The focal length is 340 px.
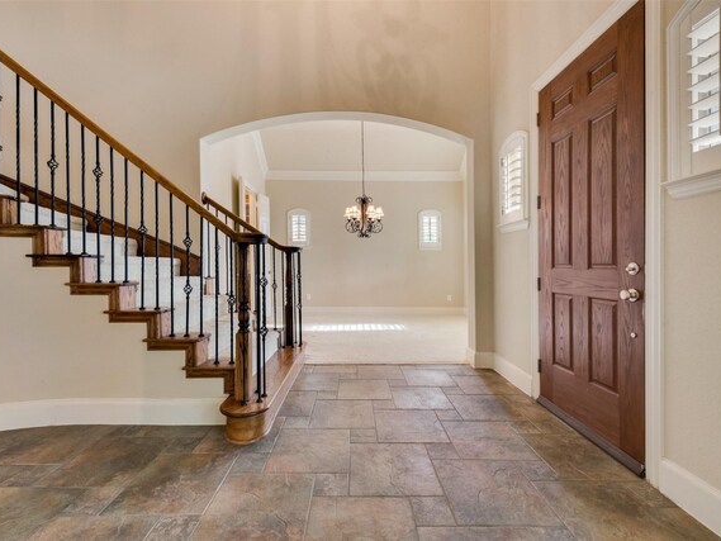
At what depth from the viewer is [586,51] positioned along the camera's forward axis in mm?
2123

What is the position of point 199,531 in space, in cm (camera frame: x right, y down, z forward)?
(-64, 104, 133)

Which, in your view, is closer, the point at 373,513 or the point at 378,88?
the point at 373,513

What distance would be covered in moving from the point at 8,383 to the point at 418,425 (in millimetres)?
2713

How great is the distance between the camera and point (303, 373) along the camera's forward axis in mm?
3318

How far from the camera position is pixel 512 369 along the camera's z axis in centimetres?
304

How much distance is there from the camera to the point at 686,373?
1.52 metres

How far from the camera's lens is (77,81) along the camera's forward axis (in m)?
3.23

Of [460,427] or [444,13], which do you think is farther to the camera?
[444,13]

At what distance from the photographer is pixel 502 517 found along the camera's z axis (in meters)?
1.42

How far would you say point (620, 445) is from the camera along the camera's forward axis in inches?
73.2

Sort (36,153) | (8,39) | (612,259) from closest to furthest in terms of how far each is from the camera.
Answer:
(612,259) → (36,153) → (8,39)

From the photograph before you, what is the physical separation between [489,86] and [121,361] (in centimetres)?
408

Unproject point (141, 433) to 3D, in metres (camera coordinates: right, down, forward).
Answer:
(-1.41, 1.05, 2.13)

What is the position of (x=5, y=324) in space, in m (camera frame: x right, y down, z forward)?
(-2.30, 0.35, 2.13)

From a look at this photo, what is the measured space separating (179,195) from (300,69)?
201cm

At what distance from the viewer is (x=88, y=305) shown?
7.23 feet

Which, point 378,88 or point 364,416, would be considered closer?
point 364,416

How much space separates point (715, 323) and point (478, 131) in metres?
2.70

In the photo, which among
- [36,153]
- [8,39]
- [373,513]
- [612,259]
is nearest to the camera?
[373,513]

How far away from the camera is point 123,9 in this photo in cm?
326

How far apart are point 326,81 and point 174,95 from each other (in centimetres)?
153

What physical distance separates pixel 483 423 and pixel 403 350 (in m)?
2.04
